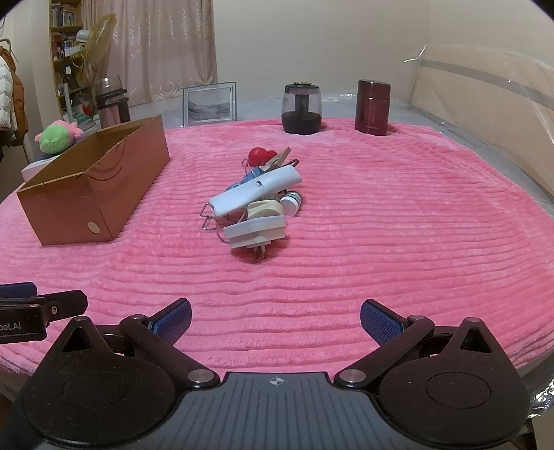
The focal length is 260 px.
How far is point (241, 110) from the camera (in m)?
1.051
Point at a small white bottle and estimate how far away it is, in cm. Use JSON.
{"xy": [292, 203], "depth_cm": 38.3}
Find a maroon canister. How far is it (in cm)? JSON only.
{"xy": [373, 107], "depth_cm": 70.3}
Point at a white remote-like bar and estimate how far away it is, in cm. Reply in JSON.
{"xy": [256, 195], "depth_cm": 37.9}
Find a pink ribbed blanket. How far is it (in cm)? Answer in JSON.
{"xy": [381, 222], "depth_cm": 38.2}
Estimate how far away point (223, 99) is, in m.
0.876
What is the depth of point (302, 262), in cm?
31.4
